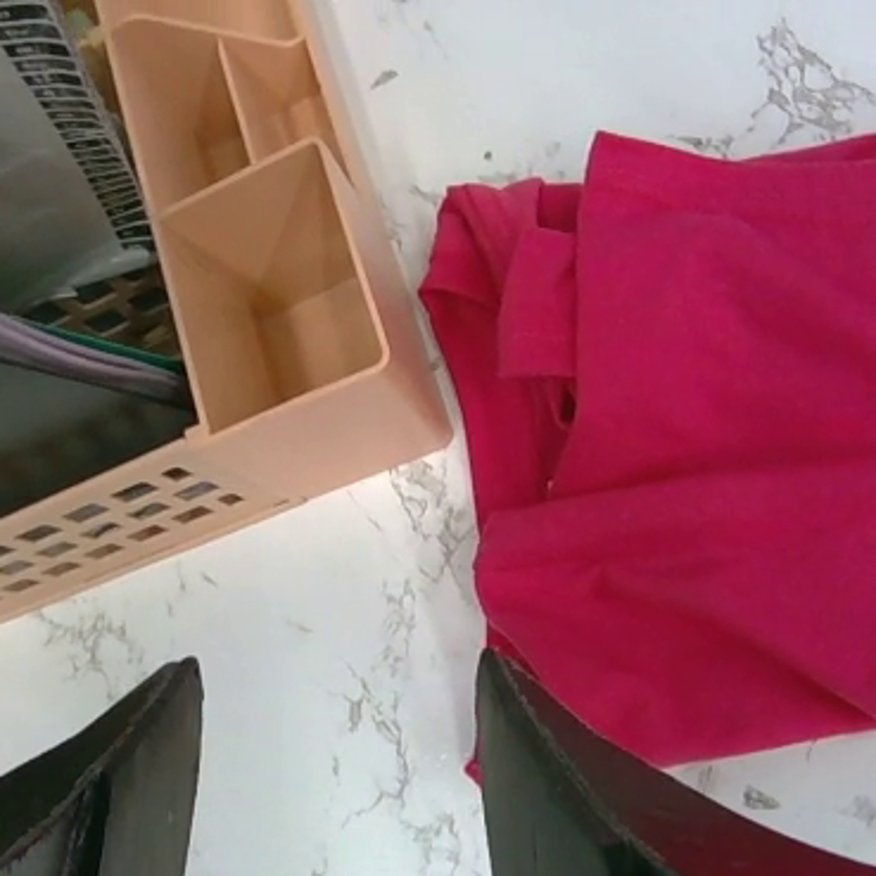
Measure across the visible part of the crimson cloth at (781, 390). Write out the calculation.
Real span ≈ 18.7 cm
Edges: (753, 160), (824, 735)
Span in pixels = √((824 - 753)² + (735 - 160)²) = 579 px
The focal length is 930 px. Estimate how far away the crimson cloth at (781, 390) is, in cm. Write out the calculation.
Distance = focal length × real span / span in pixels = 930 × 18.7 / 579 = 30.0 cm
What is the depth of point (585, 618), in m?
0.312
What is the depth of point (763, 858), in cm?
7.2
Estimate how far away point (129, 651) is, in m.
0.391
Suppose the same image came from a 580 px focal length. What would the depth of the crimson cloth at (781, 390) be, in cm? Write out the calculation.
Distance = focal length × real span / span in pixels = 580 × 18.7 / 579 = 18.7 cm
